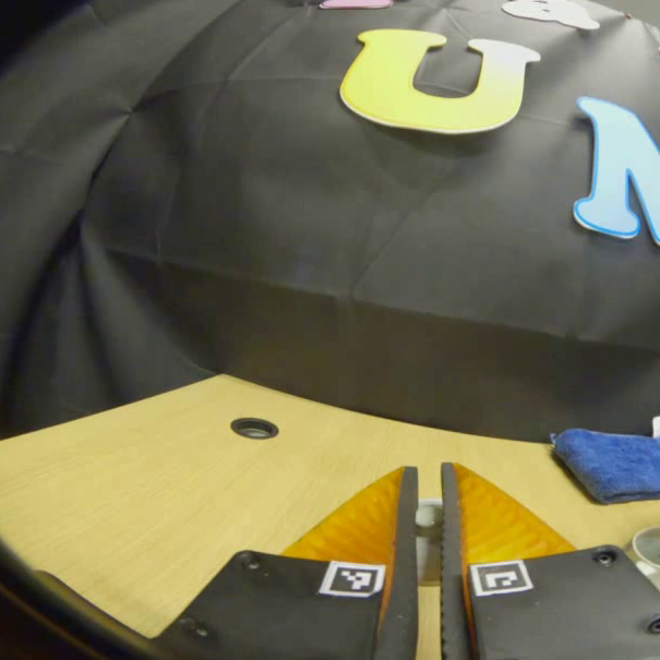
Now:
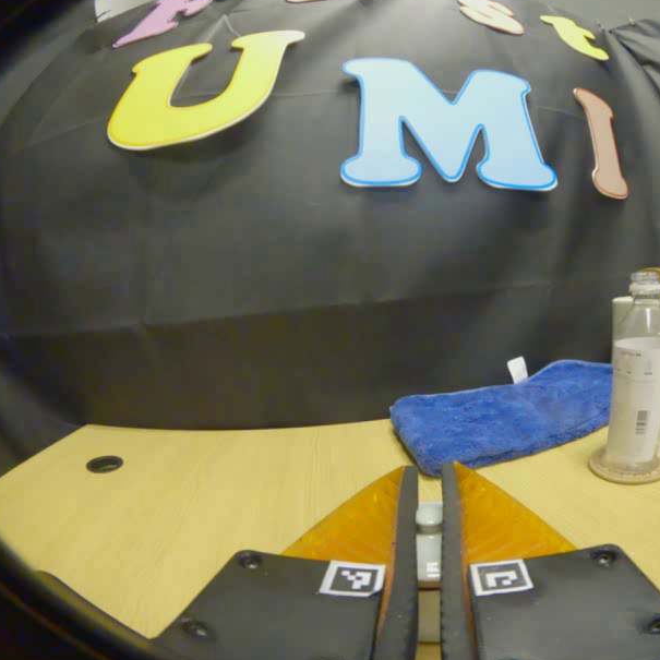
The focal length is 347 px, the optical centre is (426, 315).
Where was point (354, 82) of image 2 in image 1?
[586, 120]
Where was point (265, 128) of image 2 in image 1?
[504, 141]
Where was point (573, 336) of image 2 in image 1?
out of view
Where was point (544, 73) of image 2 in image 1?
out of view
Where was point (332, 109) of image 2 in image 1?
[565, 142]
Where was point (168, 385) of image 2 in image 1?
[345, 362]
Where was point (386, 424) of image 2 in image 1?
[547, 449]
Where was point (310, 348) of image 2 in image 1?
[505, 364]
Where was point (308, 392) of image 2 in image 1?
[486, 403]
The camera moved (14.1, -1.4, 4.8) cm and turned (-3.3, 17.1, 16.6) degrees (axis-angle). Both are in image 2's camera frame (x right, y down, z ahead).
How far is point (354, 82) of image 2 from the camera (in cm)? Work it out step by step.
In image 1: (586, 120)
Lens distortion: too large to triangulate
Estimated depth ≈ 45.8 cm
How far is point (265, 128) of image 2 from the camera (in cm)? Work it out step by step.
In image 1: (504, 141)
Lens distortion: too large to triangulate
Estimated depth ≈ 42.3 cm
